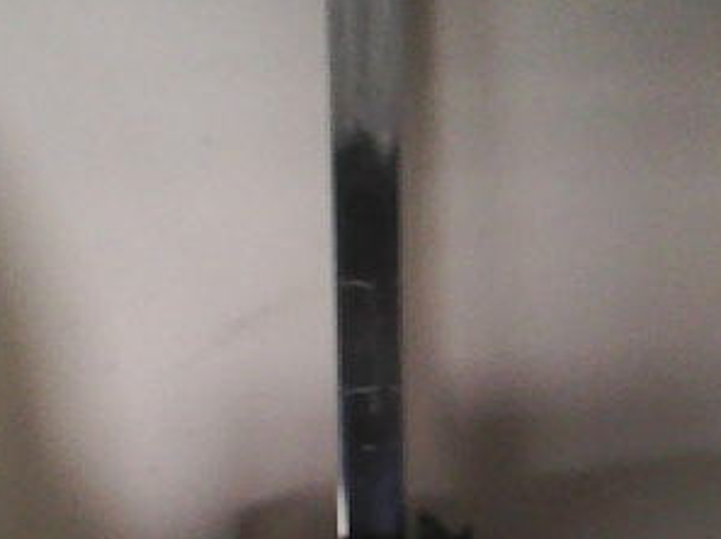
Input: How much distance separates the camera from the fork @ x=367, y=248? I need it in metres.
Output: 0.125 m
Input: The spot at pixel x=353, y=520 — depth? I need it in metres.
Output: 0.125 m
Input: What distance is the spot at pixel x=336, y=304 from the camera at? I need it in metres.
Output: 0.126 m
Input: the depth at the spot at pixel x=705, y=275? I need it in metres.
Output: 0.124 m
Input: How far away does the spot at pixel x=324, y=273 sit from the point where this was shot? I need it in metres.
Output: 0.128 m
